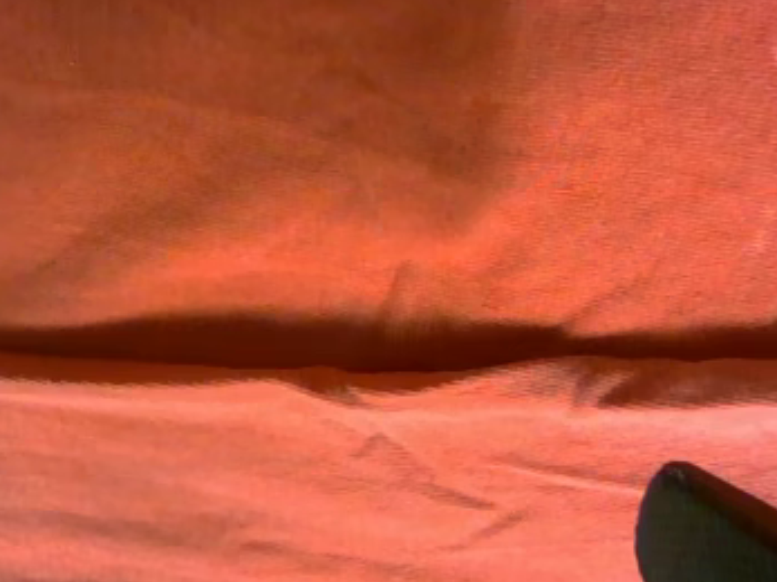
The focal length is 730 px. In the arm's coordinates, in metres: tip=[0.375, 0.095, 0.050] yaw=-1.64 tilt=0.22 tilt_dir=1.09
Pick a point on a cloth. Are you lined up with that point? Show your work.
Cloth: at (303, 101)
Where the gripper would land: (360, 315)
Gap right in the picture ≈ -0.011 m
Gap up in the picture ≈ 0.042 m
Picture right, in the arm's axes = (cos(yaw), sin(yaw)) = (cos(-1.64), sin(-1.64)) = (-0.069, -0.998)
Picture up, in the arm's axes = (-sin(yaw), cos(yaw)) = (0.998, -0.069)
Move = gap right * picture right + gap up * picture up = -0.011 * (-0.069, -0.998) + 0.042 * (0.998, -0.069) = (0.043, 0.008) m
Target = tip + move = (0.375, 0.095) + (0.043, 0.008) = (0.418, 0.103) m
Distance to move = sqrt(0.043^2 + 0.008^2) = 0.044 m
Lined up (within 0.02 m)? 0.044 >= 0.02, so no
